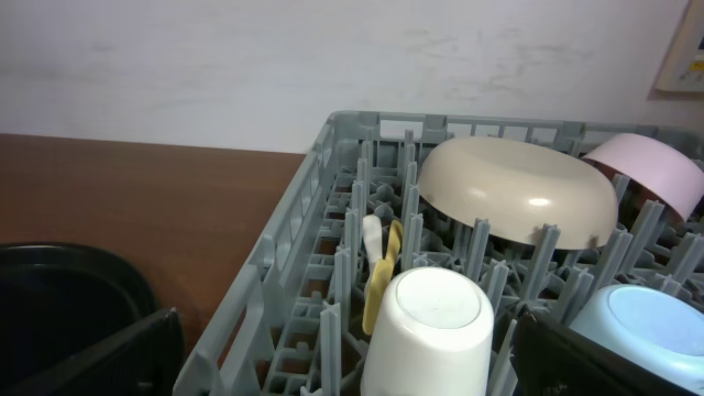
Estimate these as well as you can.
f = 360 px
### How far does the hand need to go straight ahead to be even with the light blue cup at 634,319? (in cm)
7 cm more.

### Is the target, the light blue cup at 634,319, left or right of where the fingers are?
Right, I think.

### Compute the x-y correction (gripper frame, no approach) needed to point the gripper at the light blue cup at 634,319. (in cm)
It's 14 cm to the right and 6 cm down in the gripper's frame.

